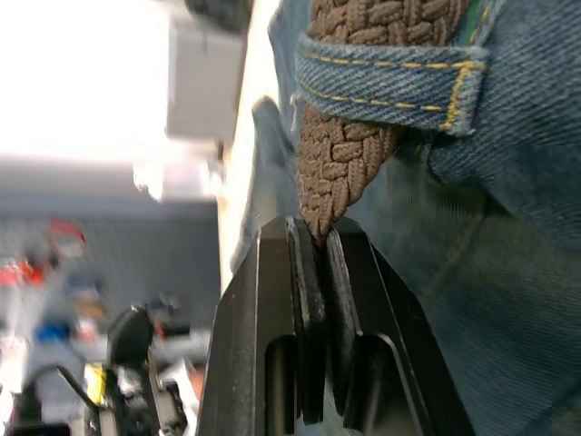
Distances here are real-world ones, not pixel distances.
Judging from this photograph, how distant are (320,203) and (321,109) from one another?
0.063 feet

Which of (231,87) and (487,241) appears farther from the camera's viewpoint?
(231,87)

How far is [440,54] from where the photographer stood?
0.193ft

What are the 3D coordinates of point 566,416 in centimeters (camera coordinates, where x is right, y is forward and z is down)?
(6.5, 8.2, 4.7)

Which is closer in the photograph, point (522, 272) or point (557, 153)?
point (557, 153)

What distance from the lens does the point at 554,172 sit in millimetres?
60

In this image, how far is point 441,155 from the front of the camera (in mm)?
73

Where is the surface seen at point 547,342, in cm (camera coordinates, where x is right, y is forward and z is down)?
(6.2, 8.4, 3.1)

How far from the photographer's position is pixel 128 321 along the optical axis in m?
0.251

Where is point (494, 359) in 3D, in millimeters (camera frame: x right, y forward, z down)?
(56, 97, 40)

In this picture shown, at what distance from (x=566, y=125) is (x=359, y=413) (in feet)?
0.190

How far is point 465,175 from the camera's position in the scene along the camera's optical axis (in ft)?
0.237

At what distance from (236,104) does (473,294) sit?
57.2 cm

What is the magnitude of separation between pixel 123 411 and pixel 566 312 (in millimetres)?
262

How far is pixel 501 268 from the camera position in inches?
3.67

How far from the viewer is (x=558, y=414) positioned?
8.3 centimetres

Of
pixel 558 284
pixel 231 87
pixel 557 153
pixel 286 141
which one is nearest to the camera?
pixel 557 153

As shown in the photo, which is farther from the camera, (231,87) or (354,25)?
(231,87)

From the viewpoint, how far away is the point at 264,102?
41.3 cm

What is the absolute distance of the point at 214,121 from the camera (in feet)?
2.041

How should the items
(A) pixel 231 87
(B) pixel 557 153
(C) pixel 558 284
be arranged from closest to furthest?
(B) pixel 557 153, (C) pixel 558 284, (A) pixel 231 87

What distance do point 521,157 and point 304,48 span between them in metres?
0.046
